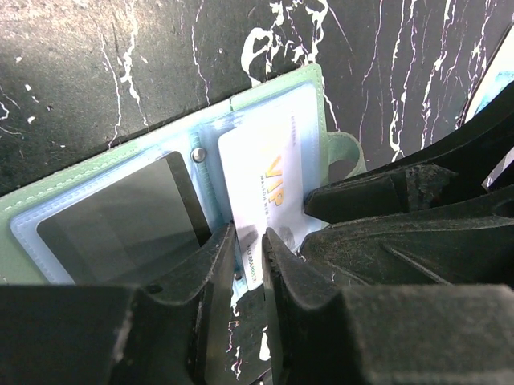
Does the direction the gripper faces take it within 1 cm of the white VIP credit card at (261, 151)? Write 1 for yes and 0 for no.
0
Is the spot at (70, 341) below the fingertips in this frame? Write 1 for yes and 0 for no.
1
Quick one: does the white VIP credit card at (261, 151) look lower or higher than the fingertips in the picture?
higher
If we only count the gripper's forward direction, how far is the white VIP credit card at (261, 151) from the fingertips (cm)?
approx. 2.5 cm
